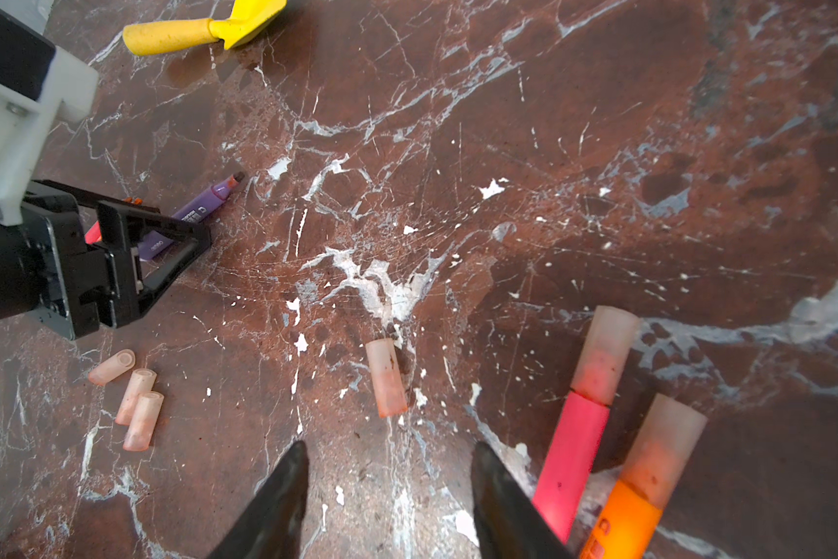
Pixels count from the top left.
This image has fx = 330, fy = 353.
1. Suppose the glossy yellow toy shovel slid a tiny bit right within the picture. Would its on-screen distance from the pen cap at [666, 439] grow?
no
2. To avoid crossing, the arm entering from the image's right edge should take which object, the pen cap at [666, 439] or the glossy yellow toy shovel?
the pen cap
3. Rebuilding this photo as paper cutout layers, should the pen cap at [666, 439] be placed behind the glossy yellow toy shovel?
no
4. A list sorted from nearest to farthest from the camera puts the glossy yellow toy shovel before the pen cap at [666, 439]. Is that order wrong or correct?
wrong
